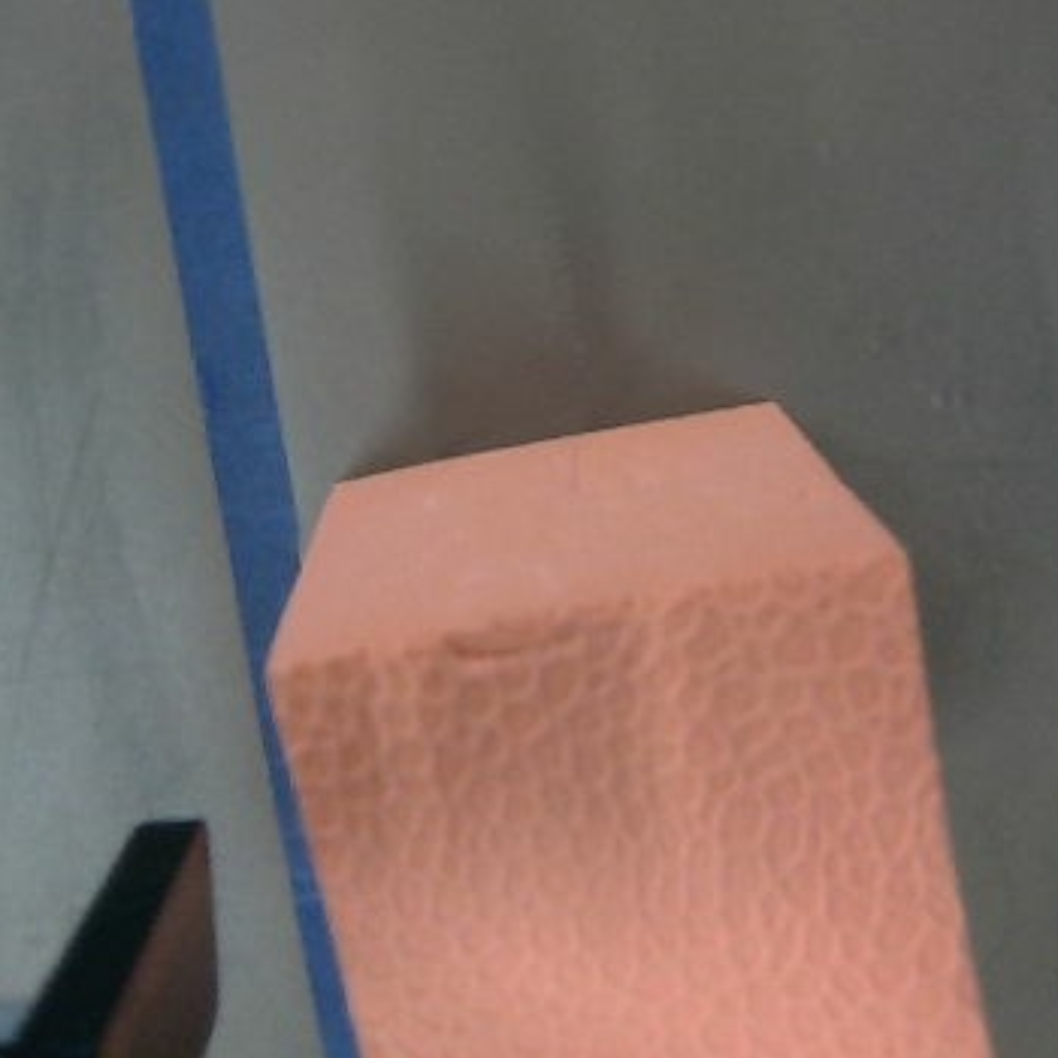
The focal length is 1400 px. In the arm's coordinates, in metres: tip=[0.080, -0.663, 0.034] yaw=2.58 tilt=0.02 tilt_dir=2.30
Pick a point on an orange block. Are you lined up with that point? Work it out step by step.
Orange block: at (603, 705)
Spot straight below the gripper: (630, 846)
Gap right in the image ≈ -0.005 m
Gap up in the image ≈ 0.028 m
Image right, in the arm's axes = (cos(yaw), sin(yaw)) = (cos(2.58), sin(2.58)) = (-0.846, 0.533)
Image up, in the arm's axes = (-sin(yaw), cos(yaw)) = (-0.533, -0.846)
Move = gap right · image right + gap up · image up = -0.005 · (-0.846, 0.533) + 0.028 · (-0.533, -0.846) = (-0.011, -0.026) m
New position = tip + move = (0.080, -0.663) + (-0.011, -0.026) = (0.069, -0.689) m
Length of the move = √((-0.011)² + (-0.026)²) = 0.028 m
Lined up (within 0.02 m)? 0.028 ≥ 0.02, so no
